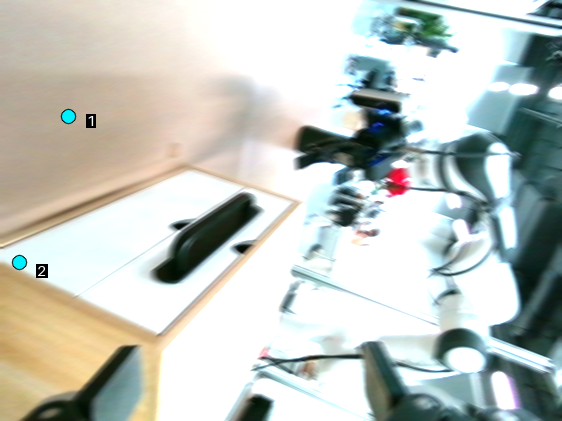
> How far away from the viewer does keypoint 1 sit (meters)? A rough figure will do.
The distance from the camera to keypoint 1 is 0.37 m.
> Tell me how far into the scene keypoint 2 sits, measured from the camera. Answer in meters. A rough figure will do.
The z-distance from the camera to keypoint 2 is 0.33 m.
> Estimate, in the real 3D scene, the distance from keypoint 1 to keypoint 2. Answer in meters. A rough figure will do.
The Euclidean distance from keypoint 1 to keypoint 2 measures 0.15 m.
